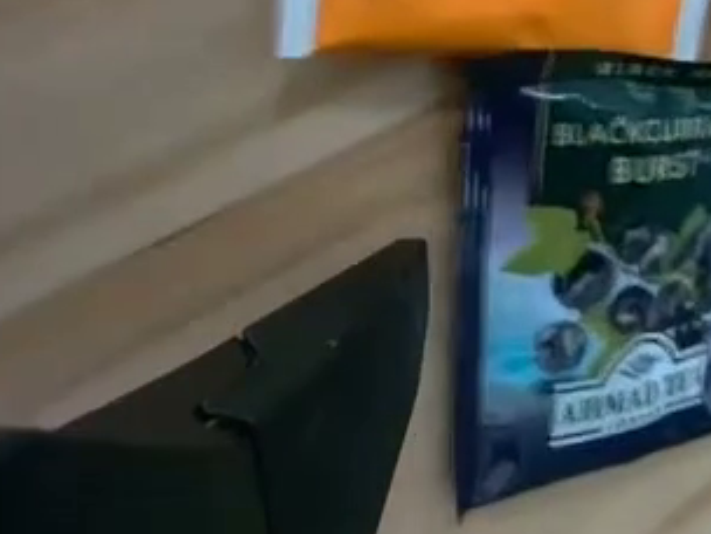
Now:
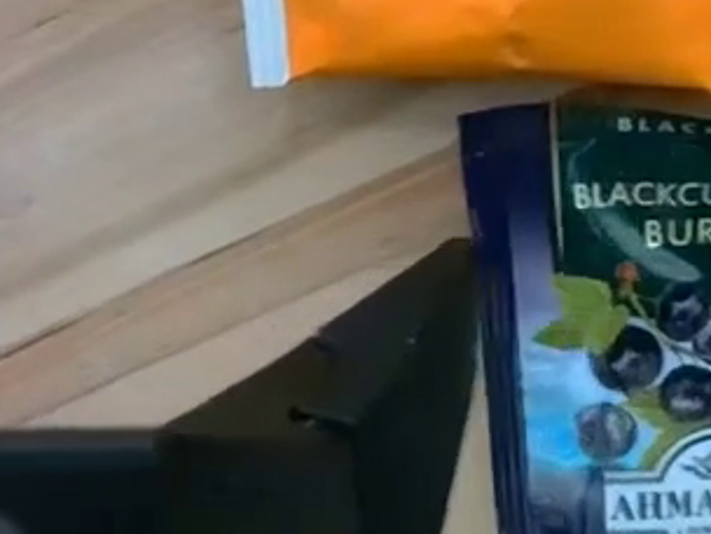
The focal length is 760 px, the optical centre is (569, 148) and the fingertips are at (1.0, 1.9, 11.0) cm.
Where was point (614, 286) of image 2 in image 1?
[581, 213]
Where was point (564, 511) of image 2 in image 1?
[513, 426]
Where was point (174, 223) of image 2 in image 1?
[151, 190]
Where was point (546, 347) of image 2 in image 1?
[514, 275]
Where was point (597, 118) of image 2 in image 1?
[584, 62]
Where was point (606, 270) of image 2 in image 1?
[575, 200]
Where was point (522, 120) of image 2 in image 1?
[522, 66]
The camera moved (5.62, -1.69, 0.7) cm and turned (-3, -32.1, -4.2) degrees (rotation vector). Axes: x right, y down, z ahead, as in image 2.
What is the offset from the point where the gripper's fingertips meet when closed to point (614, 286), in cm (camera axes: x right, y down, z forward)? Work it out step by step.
Same point in image 1: (581, 213)
Lens distortion: small
Without the rotation = (581, 213) rotated by (3, 32.1, 4.2) degrees = (1057, 199)
Parallax in x = 1057 − 614 = 443 px
Pixels from centre = 1057 − 569 = 488 px
Depth = (focal length × move right − pixels from centre × move ahead) / parallax = (760 × 5.62 − 488 × 0.7) / 443 = (4271.2 − 341.6) / 443 = 3929.6 / 443 = 8.9 cm
Right of the camera = (x − centre x) × depth / focal length = (614 − 569) × 8.9 / 760 = 0.5 cm
Down from the camera = (y − centre y) × depth / focal length = (286 − 148) × 8.9 / 760 = 1.6 cm
From the fingertips = (right, down, depth) − fingertips = (0.5, 1.6, 8.9) − (1.0, 1.9, 11.0) = (-0.5, -0.3, -2.1) cm
Between the fingers? yes
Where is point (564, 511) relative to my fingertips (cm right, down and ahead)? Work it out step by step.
Same point in image 1: (513, 426)
Lens distortion: small
Without the rotation = (513, 426) rotated by (3, 32.1, 4.2) degrees = (945, 422)
Parallax in x = 945 − 564 = 381 px
Pixels from centre = 945 − 569 = 376 px
Depth = (focal length × move right − pixels from centre × move ahead) / parallax = (760 × 5.62 − 376 × 0.7) / 381 = (4271.2 − 263.2) / 381 = 4008 / 381 = 10.5 cm
Right of the camera = (x − centre x) × depth / focal length = (564 − 569) × 10.5 / 760 = -0.1 cm
Down from the camera = (y − centre y) × depth / focal length = (511 − 148) × 10.5 / 760 = 5.0 cm
From the fingertips = (right, down, depth) − fingertips = (-0.1, 5.0, 10.5) − (1.0, 1.9, 11.0) = (-1.1, 3.1, -0.5) cm
Between the fingers? no
